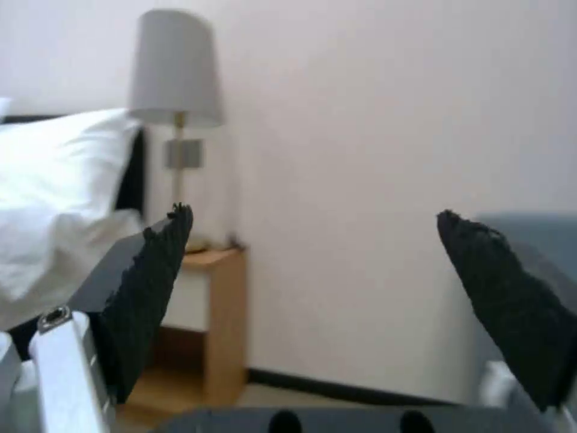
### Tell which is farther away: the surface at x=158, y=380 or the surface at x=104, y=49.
the surface at x=104, y=49

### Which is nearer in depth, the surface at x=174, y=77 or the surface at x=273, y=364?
the surface at x=174, y=77

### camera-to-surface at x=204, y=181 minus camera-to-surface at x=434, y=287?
about 20cm

